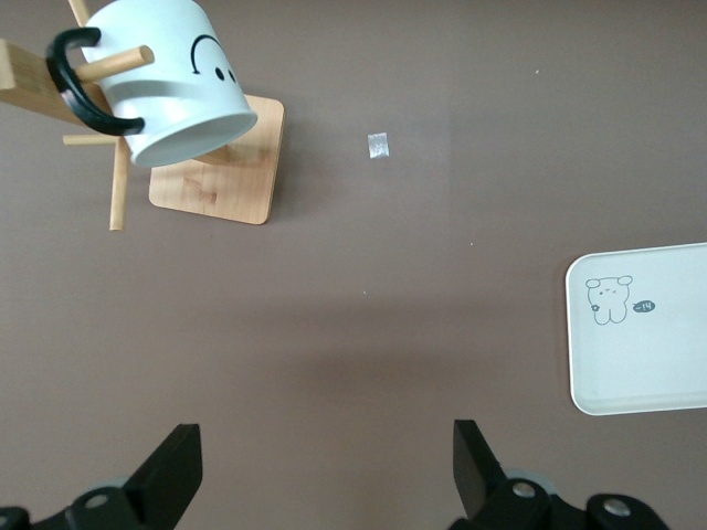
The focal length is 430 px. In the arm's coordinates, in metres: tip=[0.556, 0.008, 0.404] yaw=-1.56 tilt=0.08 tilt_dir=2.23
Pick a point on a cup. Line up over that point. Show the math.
Cup: at (178, 72)
Going straight down, the gripper lands at: (368, 275)
Error right in the picture ≈ -0.112 m
Error up in the picture ≈ 0.175 m
Picture right, in the arm's axes = (cos(yaw), sin(yaw)) = (cos(-1.56), sin(-1.56)) = (0.011, -1.000)
Picture up, in the arm's axes = (-sin(yaw), cos(yaw)) = (1.000, 0.011)
Move = error right × picture right + error up × picture up = -0.112 × (0.011, -1.000) + 0.175 × (1.000, 0.011) = (0.174, 0.114) m
Target = tip + move = (0.556, 0.008) + (0.174, 0.114) = (0.730, 0.122) m
Length of the move = √(0.174² + 0.114²) = 0.208 m
Lined up to begin with (within 0.02 m)? 0.208 ≥ 0.02, so no
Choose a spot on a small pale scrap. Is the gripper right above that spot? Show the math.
Small pale scrap: at (378, 145)
Going straight down, the gripper lands at: (368, 275)
Error right in the picture ≈ 0.015 m
Error up in the picture ≈ 0.167 m
Picture right, in the arm's axes = (cos(yaw), sin(yaw)) = (cos(-1.56), sin(-1.56)) = (0.011, -1.000)
Picture up, in the arm's axes = (-sin(yaw), cos(yaw)) = (1.000, 0.011)
Move = error right × picture right + error up × picture up = 0.015 × (0.011, -1.000) + 0.167 × (1.000, 0.011) = (0.167, -0.013) m
Target = tip + move = (0.556, 0.008) + (0.167, -0.013) = (0.723, -0.005) m
Length of the move = √(0.167² + (-0.013)²) = 0.168 m
Lined up (within 0.02 m)? 0.168 ≥ 0.02, so no
